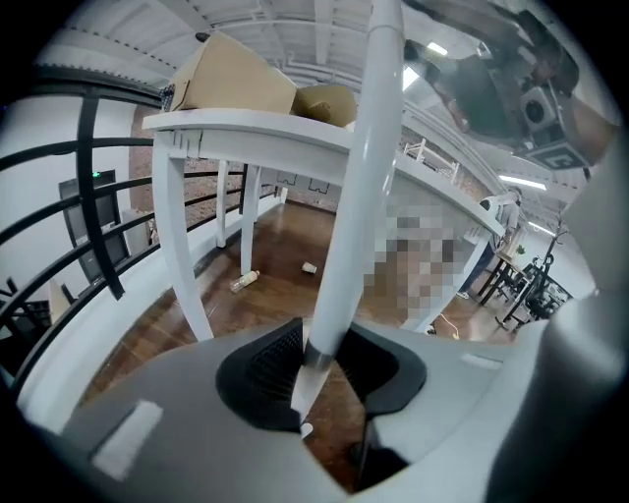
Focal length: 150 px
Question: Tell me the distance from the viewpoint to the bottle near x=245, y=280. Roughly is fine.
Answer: 85cm.

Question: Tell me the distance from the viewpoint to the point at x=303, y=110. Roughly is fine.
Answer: 32cm.

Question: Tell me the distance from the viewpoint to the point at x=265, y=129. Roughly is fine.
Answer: 16cm.

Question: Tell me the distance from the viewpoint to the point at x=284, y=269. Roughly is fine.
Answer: 113cm.

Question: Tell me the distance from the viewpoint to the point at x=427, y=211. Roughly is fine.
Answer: 23cm.

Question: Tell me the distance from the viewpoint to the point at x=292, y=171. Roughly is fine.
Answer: 21cm.

